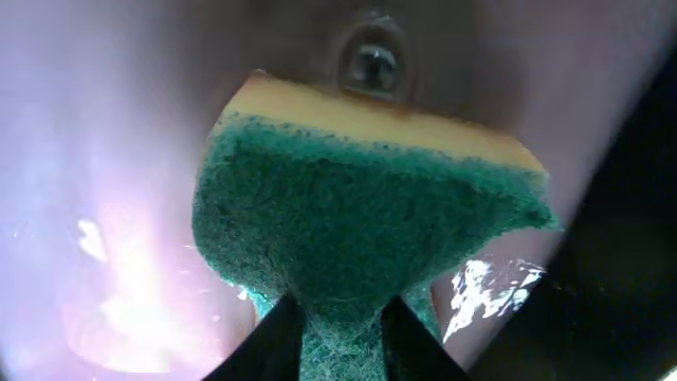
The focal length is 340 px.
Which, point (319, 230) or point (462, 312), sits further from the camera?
point (462, 312)

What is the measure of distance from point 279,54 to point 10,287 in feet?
0.37

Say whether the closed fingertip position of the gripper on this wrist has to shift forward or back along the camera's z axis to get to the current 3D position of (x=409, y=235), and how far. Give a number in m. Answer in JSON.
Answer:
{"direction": "back", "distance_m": 0.025}

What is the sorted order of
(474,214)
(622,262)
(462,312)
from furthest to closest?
(462,312)
(622,262)
(474,214)

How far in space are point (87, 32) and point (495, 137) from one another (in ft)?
0.31

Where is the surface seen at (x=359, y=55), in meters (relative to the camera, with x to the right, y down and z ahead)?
(0.004, -0.030, 0.076)

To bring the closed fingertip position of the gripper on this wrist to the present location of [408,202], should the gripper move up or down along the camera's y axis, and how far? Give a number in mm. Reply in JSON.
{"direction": "up", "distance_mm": 32}

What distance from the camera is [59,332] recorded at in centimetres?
11.9

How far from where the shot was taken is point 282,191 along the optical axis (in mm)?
65

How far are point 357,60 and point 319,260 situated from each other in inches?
1.76

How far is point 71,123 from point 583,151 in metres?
0.13

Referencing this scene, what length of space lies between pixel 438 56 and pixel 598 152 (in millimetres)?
51

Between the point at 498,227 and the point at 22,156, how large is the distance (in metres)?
0.11

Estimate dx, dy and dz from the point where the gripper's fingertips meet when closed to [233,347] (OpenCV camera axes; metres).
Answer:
(-0.039, 0.024, 0.030)

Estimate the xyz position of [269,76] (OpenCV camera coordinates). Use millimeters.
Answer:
(-16, -26, 78)

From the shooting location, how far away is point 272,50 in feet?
0.25

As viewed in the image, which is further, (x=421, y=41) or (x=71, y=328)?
(x=71, y=328)

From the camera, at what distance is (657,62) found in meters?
0.08

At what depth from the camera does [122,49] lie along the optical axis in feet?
0.24

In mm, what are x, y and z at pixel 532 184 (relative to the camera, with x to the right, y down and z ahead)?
(37, -1, 66)

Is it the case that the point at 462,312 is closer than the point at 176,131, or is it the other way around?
the point at 176,131

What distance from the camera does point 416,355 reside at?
0.204ft

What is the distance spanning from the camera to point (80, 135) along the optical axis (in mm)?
84

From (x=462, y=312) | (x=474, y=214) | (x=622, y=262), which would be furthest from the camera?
(x=462, y=312)

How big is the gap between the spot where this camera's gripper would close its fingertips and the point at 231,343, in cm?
5.3

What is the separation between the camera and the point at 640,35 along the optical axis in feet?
0.24

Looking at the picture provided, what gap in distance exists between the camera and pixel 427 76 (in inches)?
3.08
